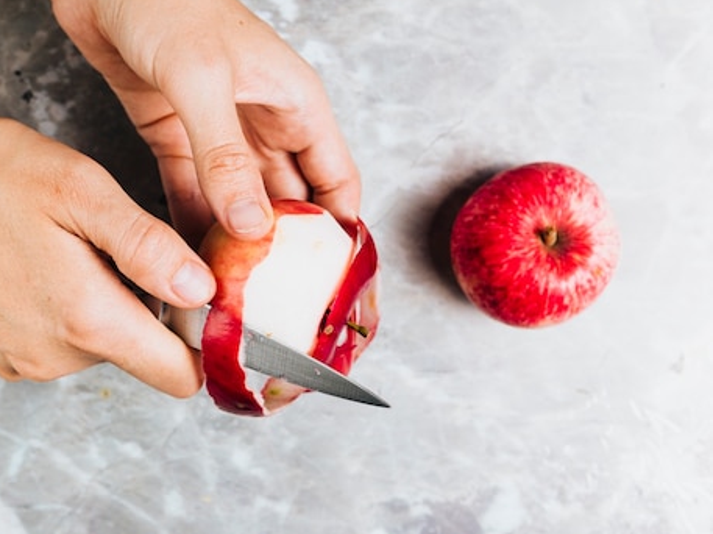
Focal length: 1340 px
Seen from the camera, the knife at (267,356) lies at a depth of 54.2 centimetres.
